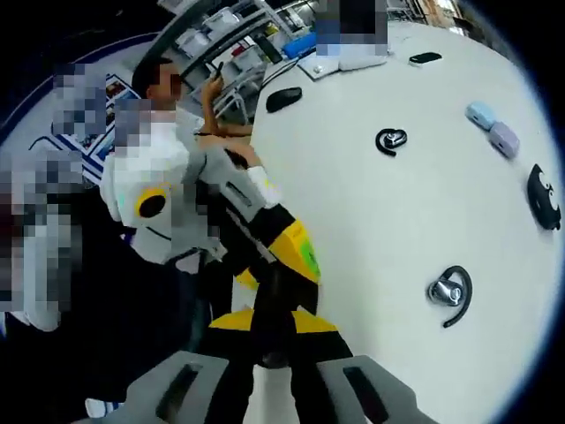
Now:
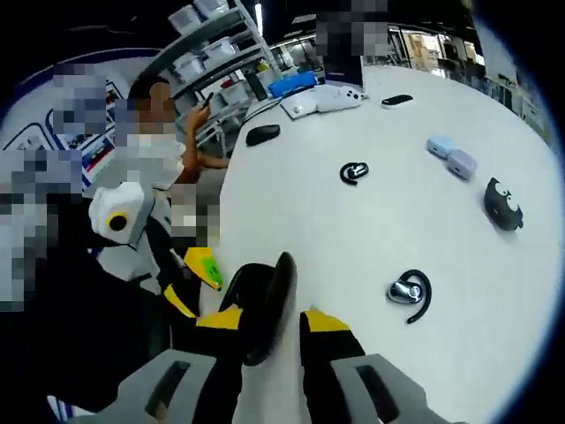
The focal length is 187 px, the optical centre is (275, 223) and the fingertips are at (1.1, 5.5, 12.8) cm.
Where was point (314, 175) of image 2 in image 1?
[345, 144]
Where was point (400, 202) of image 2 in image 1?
[442, 181]
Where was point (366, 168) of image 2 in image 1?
[405, 136]
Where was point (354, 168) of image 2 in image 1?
[391, 135]
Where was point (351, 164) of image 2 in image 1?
[388, 131]
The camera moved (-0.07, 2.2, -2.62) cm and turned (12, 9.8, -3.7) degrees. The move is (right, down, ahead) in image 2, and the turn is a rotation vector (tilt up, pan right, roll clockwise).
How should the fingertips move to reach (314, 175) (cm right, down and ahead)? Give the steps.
Match in image 1: (345, 144)
Lens distortion: too large to triangulate
Depth ≈ 27.7 cm
Right of the camera ≈ 6.0 cm
Down from the camera ≈ -7.4 cm
From the fingertips = (right, down, depth) - fingertips = (6.0, -7.4, 27.7) - (1.1, 5.5, 12.8) = (4.9, -12.9, 14.9) cm
Between the fingers? no
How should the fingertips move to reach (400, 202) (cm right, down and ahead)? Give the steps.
Match in image 1: (442, 181)
Lens distortion: too large to triangulate
Depth ≈ 18.5 cm
Right of the camera ≈ 14.8 cm
Down from the camera ≈ -2.5 cm
From the fingertips = (right, down, depth) - fingertips = (14.8, -2.5, 18.5) - (1.1, 5.5, 12.8) = (13.7, -8.0, 5.7) cm
Between the fingers? no
